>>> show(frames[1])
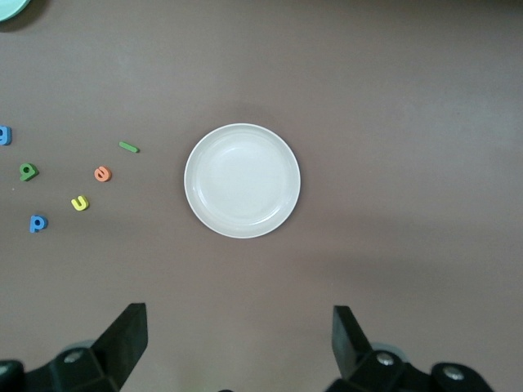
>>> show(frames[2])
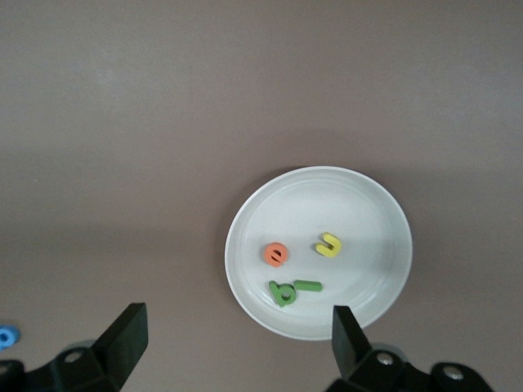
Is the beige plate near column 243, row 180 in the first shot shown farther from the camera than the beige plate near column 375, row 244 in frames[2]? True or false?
true
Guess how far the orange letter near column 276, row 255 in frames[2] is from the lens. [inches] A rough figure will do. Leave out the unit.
14
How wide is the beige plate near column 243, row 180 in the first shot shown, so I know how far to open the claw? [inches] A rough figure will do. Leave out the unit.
8
